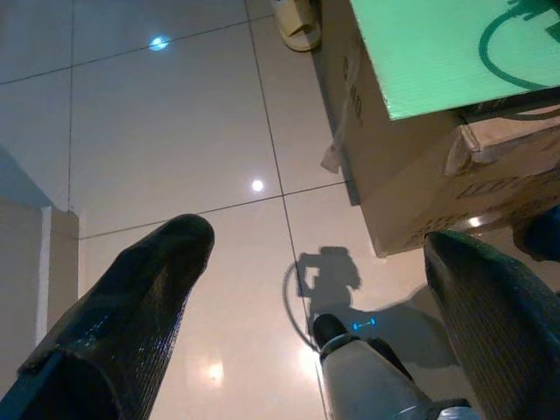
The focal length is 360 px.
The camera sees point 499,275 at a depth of 7.2 centimetres.
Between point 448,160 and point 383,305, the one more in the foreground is point 448,160.
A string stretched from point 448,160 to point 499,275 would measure 28.5 centimetres.
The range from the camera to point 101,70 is 96.7 centimetres.
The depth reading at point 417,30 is 26.9 centimetres.
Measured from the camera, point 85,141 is 91.2 centimetres away.
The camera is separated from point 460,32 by 26.4 centimetres.
